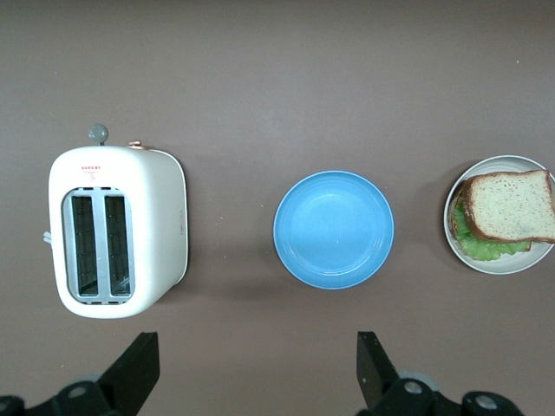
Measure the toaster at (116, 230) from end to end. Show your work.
Physical span ≈ 21.9 cm
Edge pixels: (116, 146), (116, 317)
Span in the image = 317 - 146 = 171 px
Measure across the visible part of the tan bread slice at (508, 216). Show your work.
Physical span ≈ 10.6 cm
Edge pixels: (508, 172), (508, 242)
Span in the image = 242 - 172 = 70 px
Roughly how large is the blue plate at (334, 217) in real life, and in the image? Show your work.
Physical span ≈ 20.0 cm
Edge pixels: (273, 230), (393, 230)
Span in the image = 393 - 273 = 120 px
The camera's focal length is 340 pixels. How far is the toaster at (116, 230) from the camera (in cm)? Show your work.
Distance = focal length × physical span / span in the image = 340 × 21.9 / 171 = 43.5 cm
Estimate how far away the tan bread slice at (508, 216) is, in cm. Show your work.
Distance = focal length × physical span / span in the image = 340 × 10.6 / 70 = 51.5 cm
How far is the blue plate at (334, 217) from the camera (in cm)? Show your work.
Distance = focal length × physical span / span in the image = 340 × 20.0 / 120 = 56.7 cm
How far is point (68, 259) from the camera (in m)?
0.425
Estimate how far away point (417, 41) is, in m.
0.544
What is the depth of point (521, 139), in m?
0.560
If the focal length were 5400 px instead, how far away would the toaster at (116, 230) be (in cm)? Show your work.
Distance = focal length × physical span / span in the image = 5400 × 21.9 / 171 = 691.6 cm
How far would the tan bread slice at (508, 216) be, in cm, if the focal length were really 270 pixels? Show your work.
Distance = focal length × physical span / span in the image = 270 × 10.6 / 70 = 40.9 cm
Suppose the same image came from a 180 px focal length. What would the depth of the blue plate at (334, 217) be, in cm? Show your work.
Distance = focal length × physical span / span in the image = 180 × 20.0 / 120 = 30.0 cm
